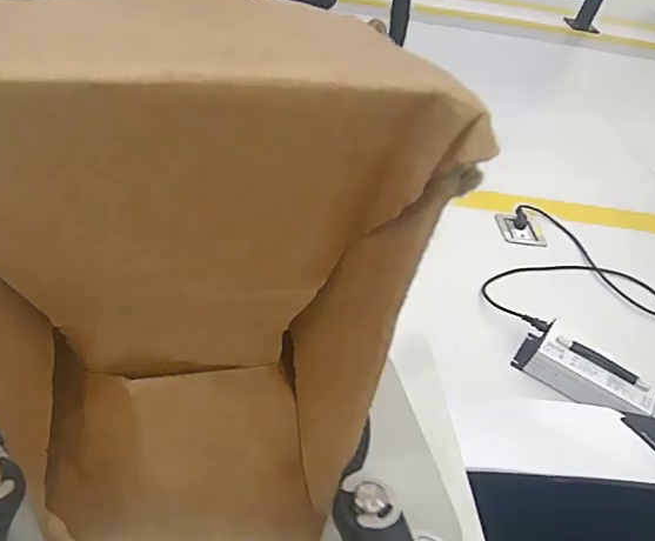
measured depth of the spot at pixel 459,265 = 161 centimeters
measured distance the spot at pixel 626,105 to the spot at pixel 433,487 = 285 centimeters
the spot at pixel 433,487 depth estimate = 10 centimeters
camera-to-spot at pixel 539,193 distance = 197 centimeters
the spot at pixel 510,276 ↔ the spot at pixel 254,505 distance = 159 centimeters
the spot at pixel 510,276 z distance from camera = 162 centimeters
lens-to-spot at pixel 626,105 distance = 262 centimeters
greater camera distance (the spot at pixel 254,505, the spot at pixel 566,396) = The spot at pixel 566,396
